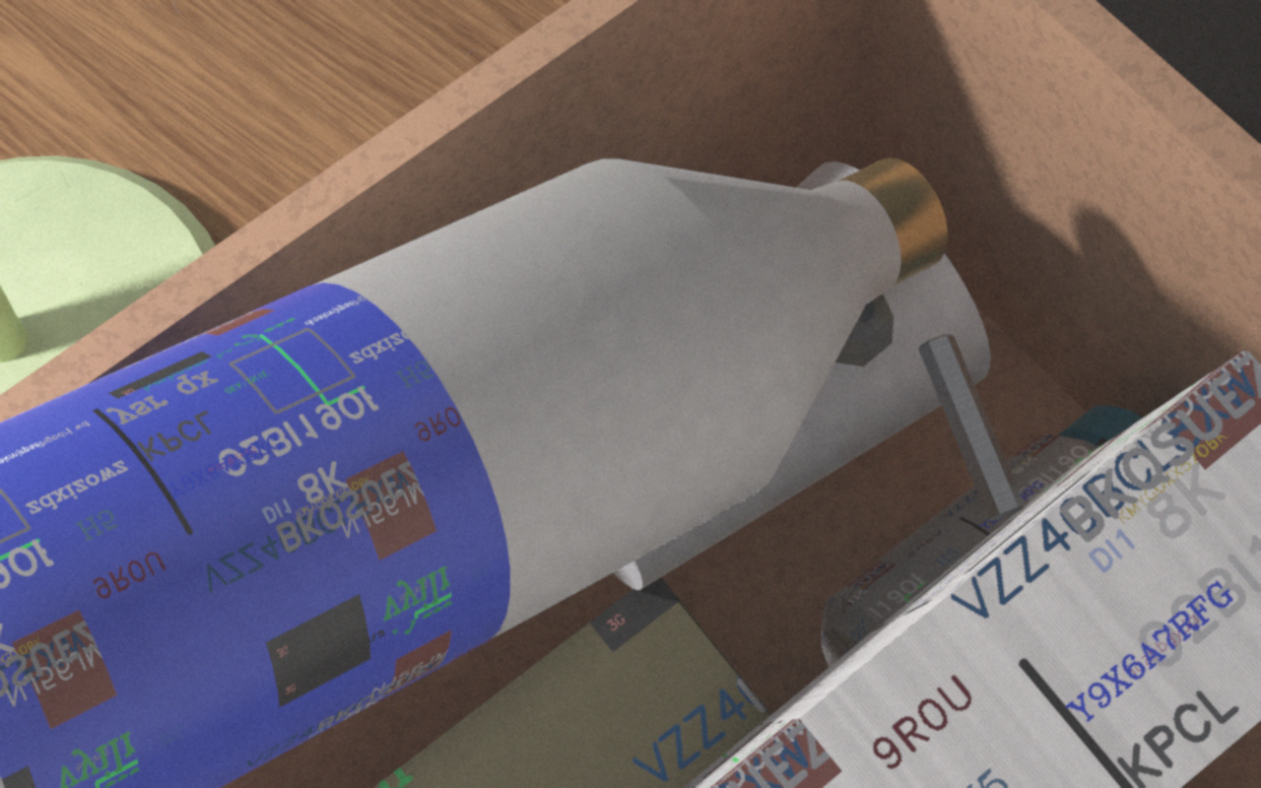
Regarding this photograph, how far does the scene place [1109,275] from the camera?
65.8cm

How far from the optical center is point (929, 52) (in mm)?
666

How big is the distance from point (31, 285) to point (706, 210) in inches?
11.73

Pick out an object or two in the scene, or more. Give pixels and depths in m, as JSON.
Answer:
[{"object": "bottle", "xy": [414, 458], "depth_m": 0.500}]

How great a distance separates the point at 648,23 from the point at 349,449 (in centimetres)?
17.4

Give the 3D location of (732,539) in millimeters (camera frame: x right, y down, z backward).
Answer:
(30, 43, -722)

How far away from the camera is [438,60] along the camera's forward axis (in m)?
0.815

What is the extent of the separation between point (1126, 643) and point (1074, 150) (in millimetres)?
233

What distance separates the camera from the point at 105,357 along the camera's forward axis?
0.575 meters

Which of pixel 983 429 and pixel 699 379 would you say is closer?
pixel 699 379

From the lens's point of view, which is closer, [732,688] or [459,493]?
[459,493]

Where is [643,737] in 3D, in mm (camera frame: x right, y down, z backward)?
(3, 90, -644)

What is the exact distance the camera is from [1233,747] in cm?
67.9

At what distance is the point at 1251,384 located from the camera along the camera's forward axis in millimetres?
429

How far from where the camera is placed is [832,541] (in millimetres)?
719

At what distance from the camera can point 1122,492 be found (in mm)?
427

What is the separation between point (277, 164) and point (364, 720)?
19.8 cm

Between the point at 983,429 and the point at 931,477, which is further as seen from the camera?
the point at 931,477
